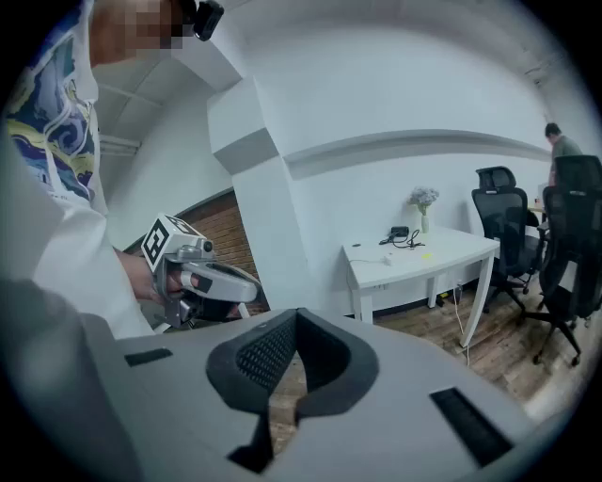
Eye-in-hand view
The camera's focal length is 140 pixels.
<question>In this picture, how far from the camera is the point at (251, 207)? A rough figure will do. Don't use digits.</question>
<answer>Thirty-nine inches.</answer>
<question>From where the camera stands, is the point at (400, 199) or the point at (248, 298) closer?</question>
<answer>The point at (248, 298).</answer>
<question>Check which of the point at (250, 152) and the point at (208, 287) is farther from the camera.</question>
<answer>The point at (250, 152).</answer>
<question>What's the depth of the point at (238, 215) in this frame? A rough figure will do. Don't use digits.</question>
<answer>Forty-nine inches.</answer>
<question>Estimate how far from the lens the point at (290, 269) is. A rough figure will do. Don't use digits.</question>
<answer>Forty inches.</answer>
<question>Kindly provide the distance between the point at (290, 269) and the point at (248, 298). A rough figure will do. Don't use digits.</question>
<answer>Thirty-four inches.</answer>
